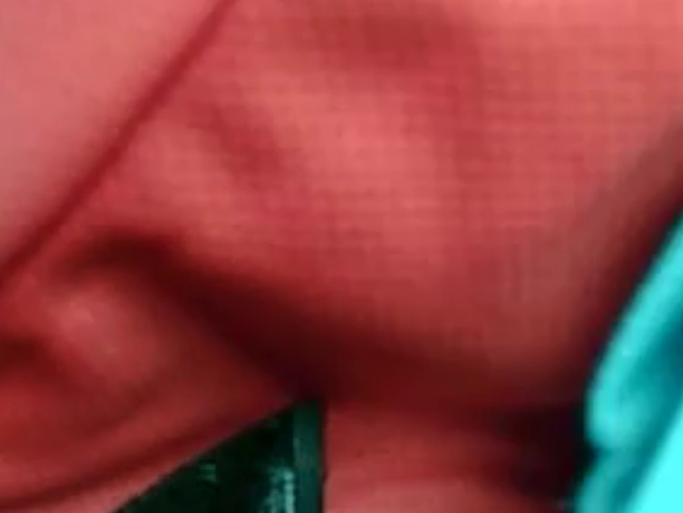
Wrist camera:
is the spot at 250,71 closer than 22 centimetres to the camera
Yes

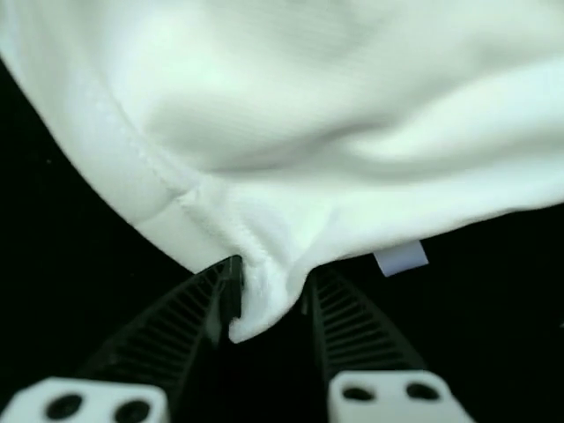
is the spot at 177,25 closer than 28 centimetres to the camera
Yes

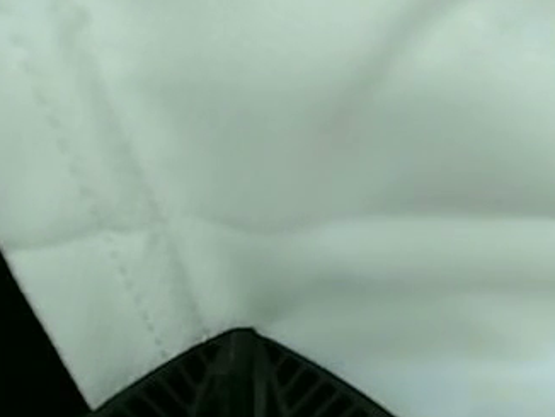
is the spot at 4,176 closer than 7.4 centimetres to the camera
No

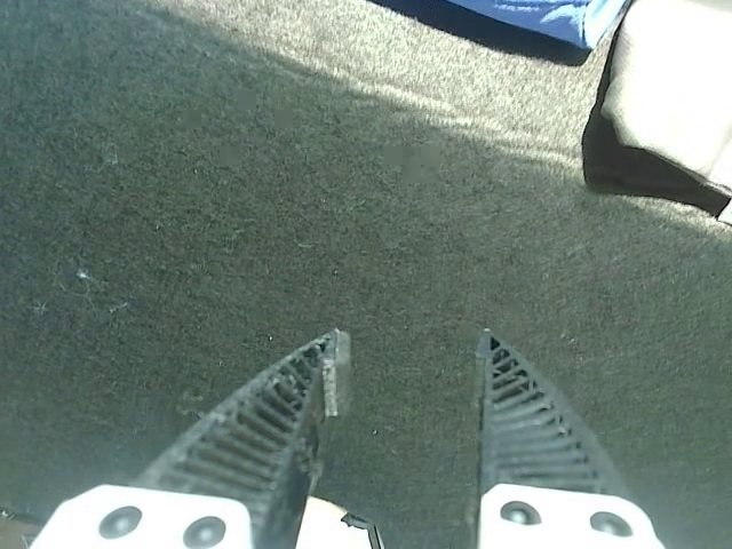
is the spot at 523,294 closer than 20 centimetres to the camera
No

